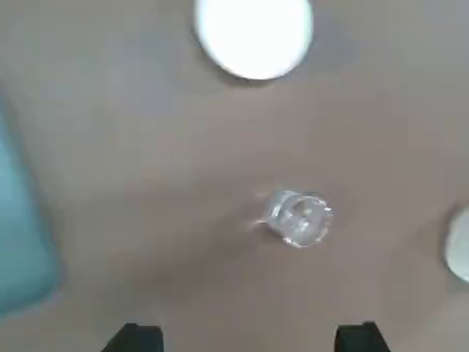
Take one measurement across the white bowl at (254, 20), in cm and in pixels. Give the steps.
Actual size ≈ 12.9 cm
Edges: (195, 18), (312, 18)
Apparent size = 312 − 195 = 117 px
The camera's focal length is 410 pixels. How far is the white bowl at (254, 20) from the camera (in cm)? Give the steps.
Distance = focal length × actual size / apparent size = 410 × 12.9 / 117 = 45.2 cm
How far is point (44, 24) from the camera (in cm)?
39.8
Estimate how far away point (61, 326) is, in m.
0.454
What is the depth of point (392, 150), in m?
0.564
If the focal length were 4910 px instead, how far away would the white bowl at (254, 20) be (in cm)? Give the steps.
Distance = focal length × actual size / apparent size = 4910 × 12.9 / 117 = 541.4 cm
